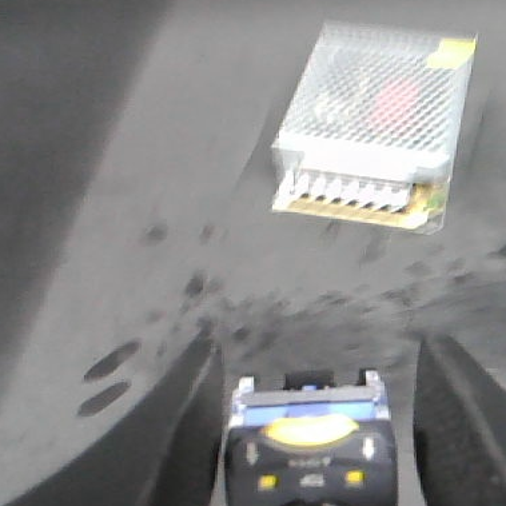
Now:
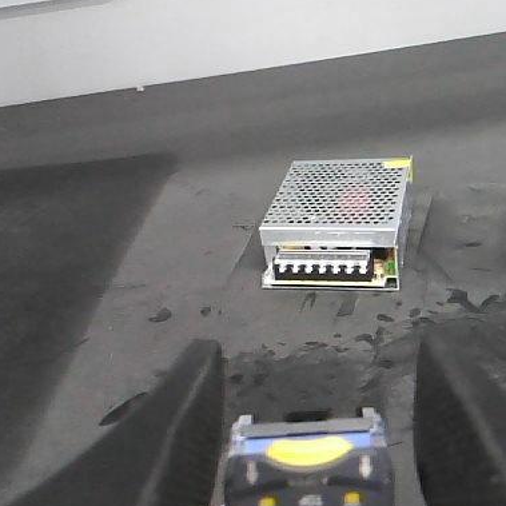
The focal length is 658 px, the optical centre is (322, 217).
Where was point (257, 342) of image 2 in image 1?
[267, 285]
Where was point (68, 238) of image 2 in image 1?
[44, 102]
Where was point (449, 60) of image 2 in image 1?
out of view
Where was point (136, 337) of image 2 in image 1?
[126, 260]
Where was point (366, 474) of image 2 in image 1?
moved
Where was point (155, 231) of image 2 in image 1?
[148, 105]
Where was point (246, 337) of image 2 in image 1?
[255, 276]
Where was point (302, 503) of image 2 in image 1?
moved
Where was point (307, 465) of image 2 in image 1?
moved
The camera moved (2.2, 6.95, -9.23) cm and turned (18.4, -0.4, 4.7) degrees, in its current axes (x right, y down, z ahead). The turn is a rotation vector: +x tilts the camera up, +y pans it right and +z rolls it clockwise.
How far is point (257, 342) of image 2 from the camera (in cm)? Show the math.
Same point in image 1: (267, 285)
Lens distortion: small
With the camera's turn undone = (267, 285) rotated by (-18.4, 0.4, -4.7) degrees = (282, 518)
Disparity in y = 518 − 342 = 176 px
Pixels from centre = 518 − 217 = 301 px
Depth = (focal length × move down − pixels from centre × move ahead) / disparity = (658 × 6.95 − 301 × (-9.23)) / 176 = (4573.1 − (-2778.23)) / 176 = 7351.33 / 176 = 41.8 cm
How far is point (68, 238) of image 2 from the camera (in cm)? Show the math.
Same point in image 1: (44, 102)
Lens distortion: small
With the camera's turn undone = (44, 102) rotated by (-18.4, 0.4, -4.7) degrees = (49, 338)
Disparity in y = 338 − 238 = 100 px
Pixels from centre = 338 − 217 = 121 px
Depth = (focal length × move down − pixels from centre × move ahead) / disparity = (658 × 6.95 − 121 × (-9.23)) / 100 = (4573.1 − (-1116.83)) / 100 = 5689.93 / 100 = 56.9 cm
